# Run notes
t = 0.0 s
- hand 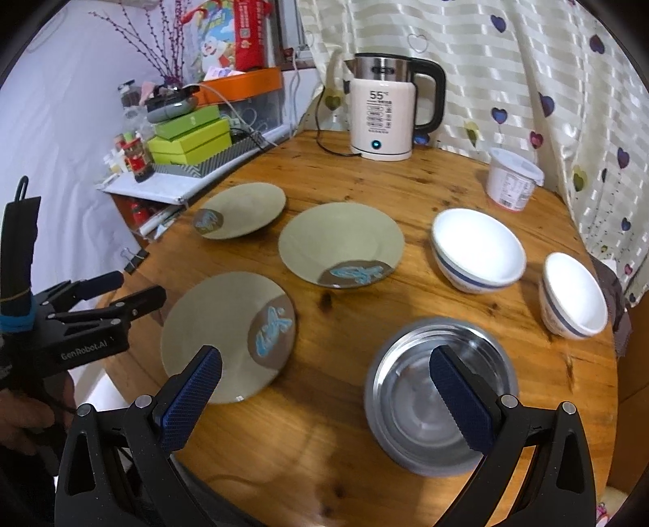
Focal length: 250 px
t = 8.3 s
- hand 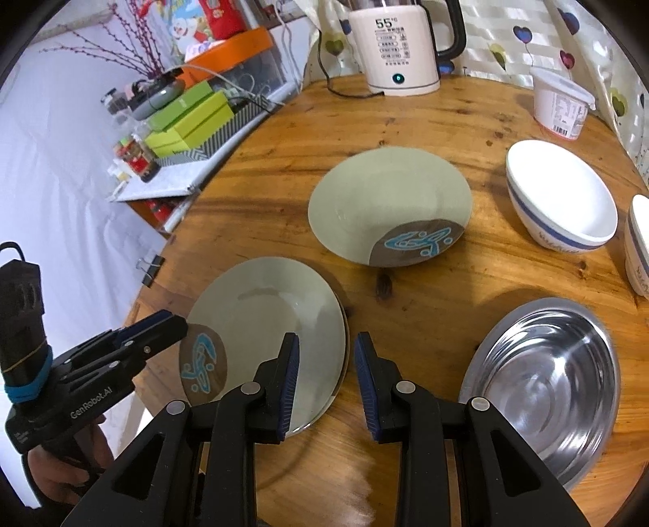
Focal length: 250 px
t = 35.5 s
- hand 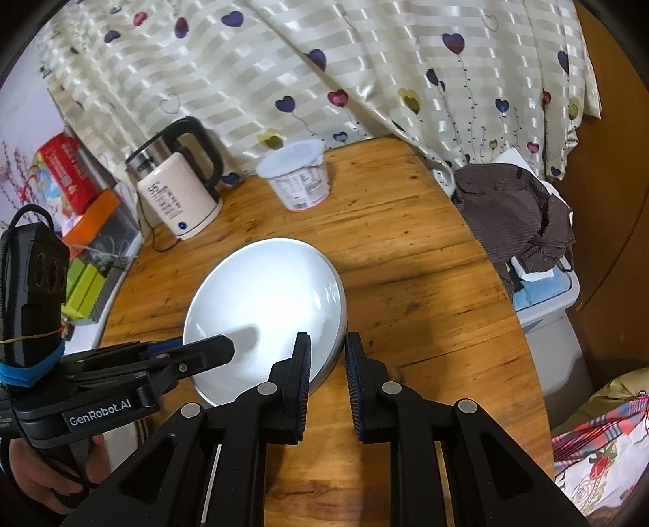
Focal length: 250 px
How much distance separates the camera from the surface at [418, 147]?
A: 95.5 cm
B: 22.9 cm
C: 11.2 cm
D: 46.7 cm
D
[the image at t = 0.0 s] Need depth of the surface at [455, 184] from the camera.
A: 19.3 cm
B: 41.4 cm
B
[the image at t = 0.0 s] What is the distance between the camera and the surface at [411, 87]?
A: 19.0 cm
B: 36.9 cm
B
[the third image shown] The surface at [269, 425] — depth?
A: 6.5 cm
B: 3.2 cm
A
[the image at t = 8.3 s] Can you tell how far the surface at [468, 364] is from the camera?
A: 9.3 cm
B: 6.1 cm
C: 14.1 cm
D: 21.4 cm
C
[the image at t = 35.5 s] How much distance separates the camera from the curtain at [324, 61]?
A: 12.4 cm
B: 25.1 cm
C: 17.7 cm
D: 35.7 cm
D
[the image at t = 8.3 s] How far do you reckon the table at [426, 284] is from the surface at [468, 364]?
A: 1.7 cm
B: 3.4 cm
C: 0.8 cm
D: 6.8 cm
D
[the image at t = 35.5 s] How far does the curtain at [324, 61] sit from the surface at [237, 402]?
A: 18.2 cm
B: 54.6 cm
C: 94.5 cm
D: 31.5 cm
B
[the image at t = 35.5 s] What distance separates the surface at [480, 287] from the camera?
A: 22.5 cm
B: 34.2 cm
A
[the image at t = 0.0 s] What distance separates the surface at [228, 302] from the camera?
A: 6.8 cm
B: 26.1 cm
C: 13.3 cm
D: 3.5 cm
B
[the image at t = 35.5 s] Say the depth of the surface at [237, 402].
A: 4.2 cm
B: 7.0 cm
B
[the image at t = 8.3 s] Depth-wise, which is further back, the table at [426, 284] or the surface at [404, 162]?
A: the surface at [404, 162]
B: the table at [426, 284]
A
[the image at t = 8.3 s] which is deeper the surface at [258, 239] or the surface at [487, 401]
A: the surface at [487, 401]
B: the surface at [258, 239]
B
